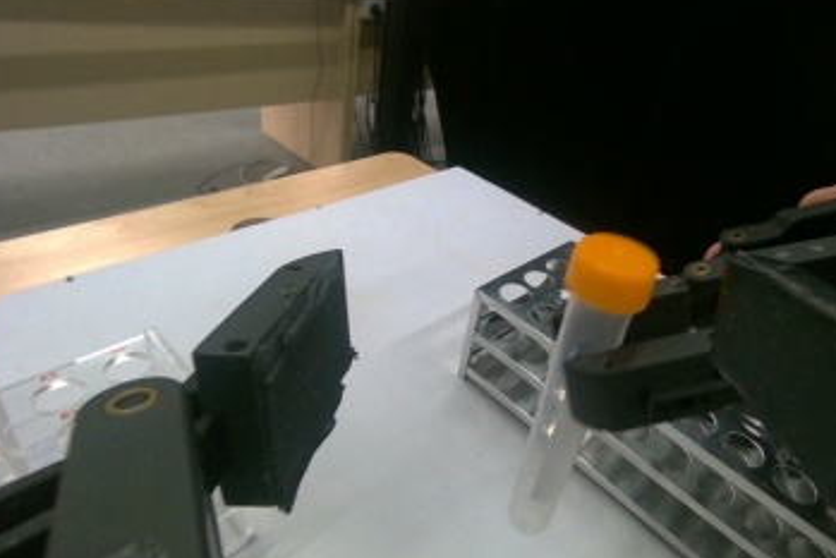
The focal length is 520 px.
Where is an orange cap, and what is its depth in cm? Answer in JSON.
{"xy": [614, 264], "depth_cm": 12.2}
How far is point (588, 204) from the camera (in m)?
1.253
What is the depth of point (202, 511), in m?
0.054
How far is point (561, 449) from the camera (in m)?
0.147
